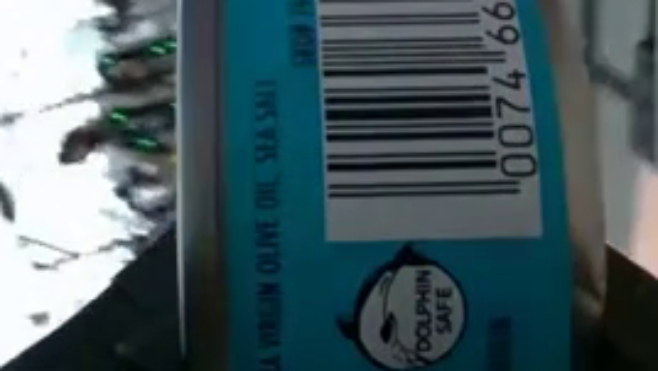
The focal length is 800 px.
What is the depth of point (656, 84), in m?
0.34
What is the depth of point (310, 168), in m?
0.07
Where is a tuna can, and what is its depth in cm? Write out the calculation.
Pixel: (394, 219)
Edge pixels: (180, 189), (597, 189)
Size in pixels = 597 − 180 = 417 px
Actual size ≈ 3.5 cm
Distance = focal length × actual size ÷ size in pixels = 800 × 3.5 ÷ 417 = 6.7 cm
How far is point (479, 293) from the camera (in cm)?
6.4
